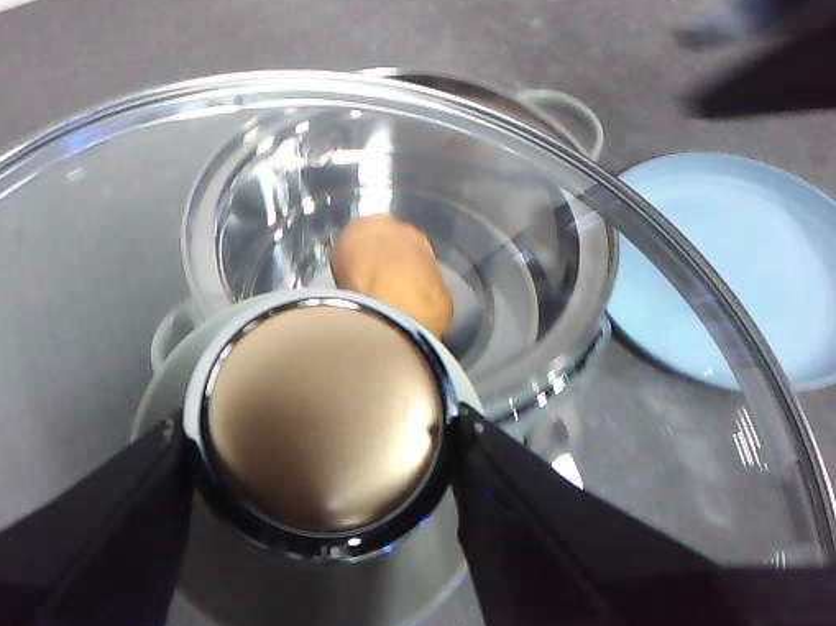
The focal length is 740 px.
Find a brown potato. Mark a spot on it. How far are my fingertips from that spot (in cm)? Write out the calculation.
Where the fingertips would meet: pixel (322, 429), depth ≈ 13.3 cm
Brown potato: pixel (381, 257), depth ≈ 43.1 cm
Forward = object depth - fingertip depth = 43.1 - 13.3 = 29.8 cm
Right of the fingertips ≈ 3.4 cm
Down from the fingertips ≈ -3.9 cm
Total distance = √(forward² + right² + down²) = √(29.8² + 3.4² + (-3.9)²) = 30.2 cm
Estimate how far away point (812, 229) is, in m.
0.552
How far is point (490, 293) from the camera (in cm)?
45.7
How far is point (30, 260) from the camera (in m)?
0.570
